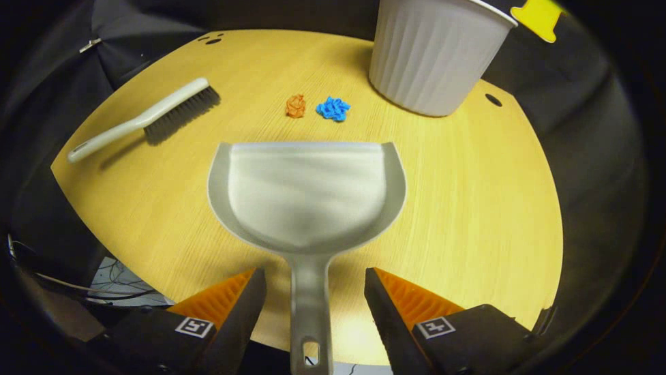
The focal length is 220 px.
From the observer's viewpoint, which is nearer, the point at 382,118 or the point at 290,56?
the point at 382,118

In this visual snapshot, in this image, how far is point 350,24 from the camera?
17.42 inches

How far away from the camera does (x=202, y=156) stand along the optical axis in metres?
0.245

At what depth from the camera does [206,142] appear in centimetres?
25.6

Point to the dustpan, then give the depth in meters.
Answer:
(305, 192), 0.229 meters

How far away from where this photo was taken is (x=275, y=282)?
0.607ft

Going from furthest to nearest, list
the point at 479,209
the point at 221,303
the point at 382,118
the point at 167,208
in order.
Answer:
the point at 382,118 > the point at 479,209 > the point at 167,208 > the point at 221,303

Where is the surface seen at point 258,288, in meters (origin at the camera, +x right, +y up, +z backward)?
(-0.049, -0.078, -0.128)

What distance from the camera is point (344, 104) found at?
294 millimetres

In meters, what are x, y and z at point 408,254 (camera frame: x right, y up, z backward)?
(0.081, -0.081, -0.212)

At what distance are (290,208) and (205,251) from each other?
0.348ft

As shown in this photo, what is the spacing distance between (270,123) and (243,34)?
1.744 ft

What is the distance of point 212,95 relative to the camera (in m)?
0.274

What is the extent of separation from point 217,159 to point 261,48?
42.2 centimetres

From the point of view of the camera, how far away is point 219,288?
0.343ft

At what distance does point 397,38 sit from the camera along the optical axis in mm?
226

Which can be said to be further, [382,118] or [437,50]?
[382,118]

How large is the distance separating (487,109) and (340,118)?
14.51 inches
